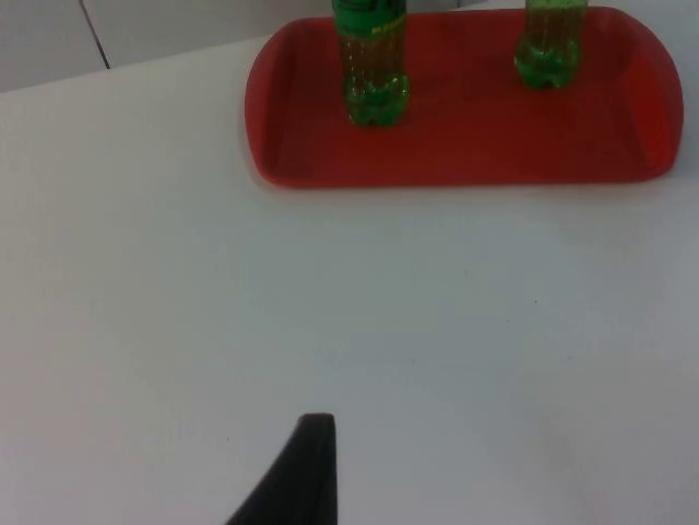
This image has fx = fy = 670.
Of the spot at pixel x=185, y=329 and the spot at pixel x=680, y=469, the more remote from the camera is the spot at pixel x=185, y=329.
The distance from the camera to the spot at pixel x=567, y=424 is 42.0 centimeters.
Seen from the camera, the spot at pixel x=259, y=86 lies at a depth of 62.3 centimeters.
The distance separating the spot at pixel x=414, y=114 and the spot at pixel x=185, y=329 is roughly 29.3 centimeters.
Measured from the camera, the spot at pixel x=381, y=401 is 44.1 centimeters away.
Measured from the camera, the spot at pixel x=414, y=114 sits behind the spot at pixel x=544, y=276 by 12.8 centimeters.
